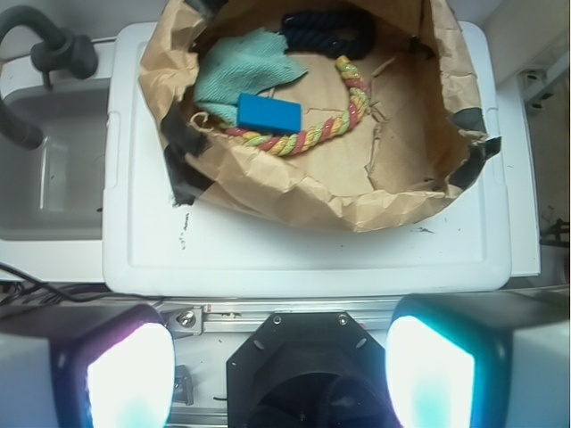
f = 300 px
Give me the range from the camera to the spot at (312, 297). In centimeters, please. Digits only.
32.6
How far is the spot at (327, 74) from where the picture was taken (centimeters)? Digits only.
32.4
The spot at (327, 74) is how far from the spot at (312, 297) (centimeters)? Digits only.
24.9
